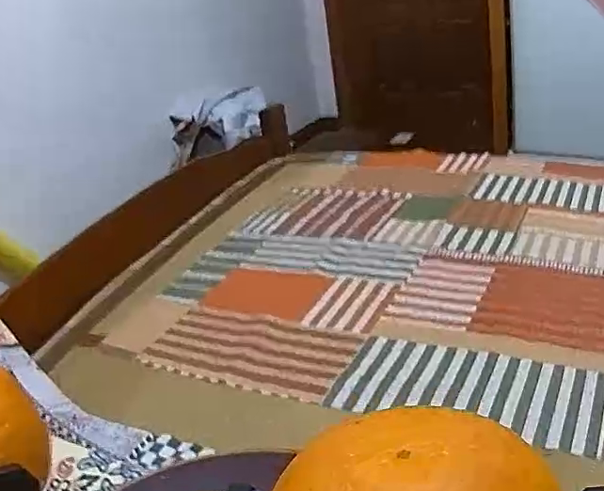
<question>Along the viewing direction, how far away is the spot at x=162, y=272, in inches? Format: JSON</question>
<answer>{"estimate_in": 37.7}</answer>
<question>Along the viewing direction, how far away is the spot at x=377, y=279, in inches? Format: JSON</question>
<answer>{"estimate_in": 31.4}</answer>
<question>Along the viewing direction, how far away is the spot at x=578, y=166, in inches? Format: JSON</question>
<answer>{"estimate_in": 42.3}</answer>
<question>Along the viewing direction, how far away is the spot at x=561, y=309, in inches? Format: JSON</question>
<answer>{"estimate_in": 25.8}</answer>
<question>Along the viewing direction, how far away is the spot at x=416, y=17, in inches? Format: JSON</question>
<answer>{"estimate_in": 96.6}</answer>
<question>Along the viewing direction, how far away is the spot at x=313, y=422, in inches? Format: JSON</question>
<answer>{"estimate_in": 22.1}</answer>
